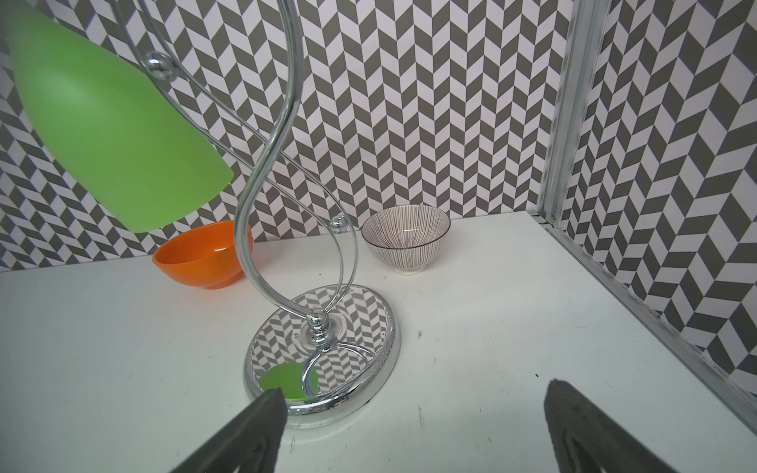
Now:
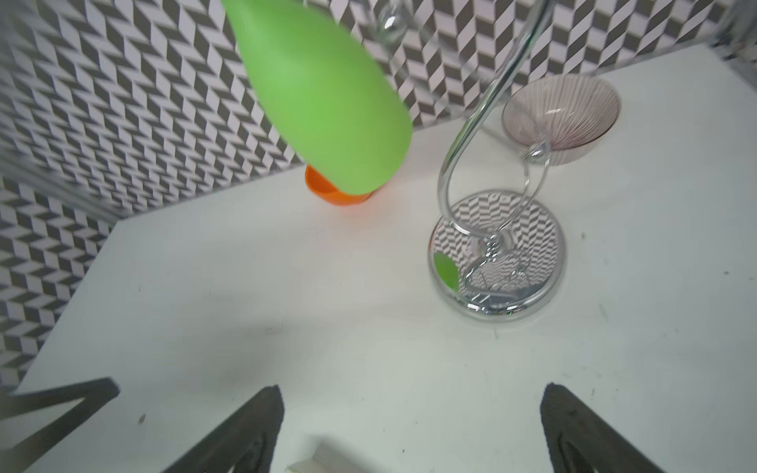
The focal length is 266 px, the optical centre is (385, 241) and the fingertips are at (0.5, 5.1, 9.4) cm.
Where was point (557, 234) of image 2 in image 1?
[394, 329]
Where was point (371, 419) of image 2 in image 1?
out of view
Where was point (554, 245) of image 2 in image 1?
[386, 338]
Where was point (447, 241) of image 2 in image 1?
[275, 337]
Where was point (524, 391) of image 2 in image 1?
out of view
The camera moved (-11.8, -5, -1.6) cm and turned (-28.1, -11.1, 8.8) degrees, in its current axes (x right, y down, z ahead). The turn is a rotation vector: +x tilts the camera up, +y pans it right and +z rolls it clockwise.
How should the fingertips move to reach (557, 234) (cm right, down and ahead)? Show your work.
Same point in image 1: (394, 329)
Lens distortion: small
Without the rotation = (394, 329) rotated by (28.1, 11.1, -8.8) degrees = (449, 189)
Parallax in x = 449 - 557 = -108 px
Pixels from centre = 449 - 385 = 64 px
Depth = (focal length * move right - pixels from centre * move ahead) / parallax = (266 * (-11.8) - 64 * (-1.6)) / (-108) = (-3138.8 - (-102.4)) / (-108) = -3036.4 / (-108) = 28.1 cm
Right of the camera = (x - centre x) * depth / focal length = (557 - 385) * 28.1 / 266 = 18.2 cm
Down from the camera = (y - centre y) * depth / focal length = (234 - 241) * 28.1 / 266 = -0.7 cm
Offset = (right, down, depth) - fingertips = (18.2, -0.7, 28.1) - (0.5, 5.1, 9.4) = (17.7, -5.8, 18.7) cm
Is that point where the fingertips would close? no
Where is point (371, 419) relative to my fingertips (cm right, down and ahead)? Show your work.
Same point in image 1: out of view, so can't triangulate
Estimated depth ≈ 25.5 cm
Right of the camera ≈ -1.4 cm
Down from the camera ≈ 16.0 cm
Offset = (right, down, depth) - fingertips = (-1.4, 16.0, 25.5) - (0.5, 5.1, 9.4) = (-1.9, 10.9, 16.1) cm
Is that point where the fingertips would close? no
